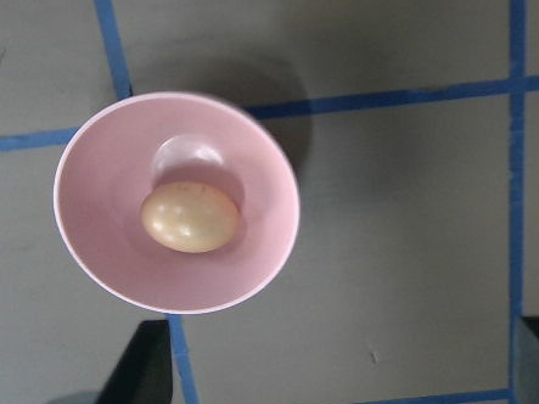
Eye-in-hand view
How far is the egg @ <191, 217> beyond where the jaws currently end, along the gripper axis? 0.186 m.
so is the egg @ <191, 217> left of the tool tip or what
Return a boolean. true
